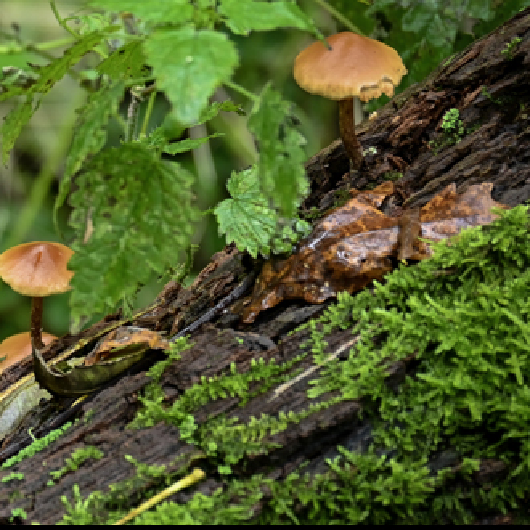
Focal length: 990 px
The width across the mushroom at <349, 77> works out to 0.033 m.
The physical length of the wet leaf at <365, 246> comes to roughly 0.082 m.
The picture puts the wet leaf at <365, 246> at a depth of 0.287 m.
